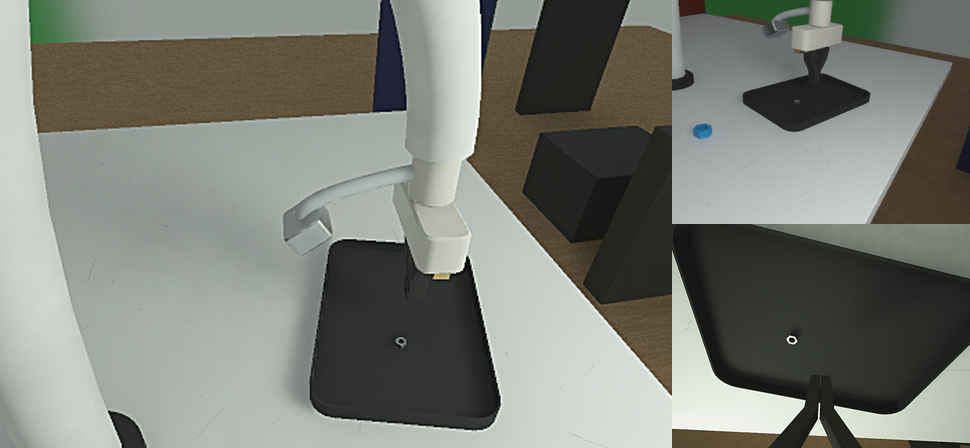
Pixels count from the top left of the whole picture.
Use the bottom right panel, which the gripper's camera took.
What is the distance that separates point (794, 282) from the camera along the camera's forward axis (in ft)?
0.39

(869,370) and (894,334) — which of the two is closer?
(894,334)

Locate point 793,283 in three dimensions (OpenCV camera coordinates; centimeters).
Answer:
(-2.2, -4.3, 11.8)

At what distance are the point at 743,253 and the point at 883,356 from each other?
158 mm

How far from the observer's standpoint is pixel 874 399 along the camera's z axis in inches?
7.80

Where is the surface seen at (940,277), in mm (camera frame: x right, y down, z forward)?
(89, -44, 107)

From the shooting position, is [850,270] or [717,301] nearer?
[850,270]

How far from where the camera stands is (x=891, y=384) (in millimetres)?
178

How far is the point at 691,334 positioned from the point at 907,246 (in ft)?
0.73

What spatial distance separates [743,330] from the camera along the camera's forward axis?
0.15 m

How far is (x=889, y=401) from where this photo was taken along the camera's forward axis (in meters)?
0.20

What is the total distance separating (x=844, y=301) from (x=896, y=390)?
0.458ft

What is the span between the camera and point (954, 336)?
0.440 ft

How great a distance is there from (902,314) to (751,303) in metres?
0.14

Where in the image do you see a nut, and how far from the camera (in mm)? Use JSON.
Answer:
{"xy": [791, 340], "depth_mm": 149}

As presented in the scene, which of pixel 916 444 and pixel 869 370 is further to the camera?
pixel 916 444

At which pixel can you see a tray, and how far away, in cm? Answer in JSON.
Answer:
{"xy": [828, 311], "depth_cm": 12.9}

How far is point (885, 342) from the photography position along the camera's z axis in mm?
144

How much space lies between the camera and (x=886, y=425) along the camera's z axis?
241mm
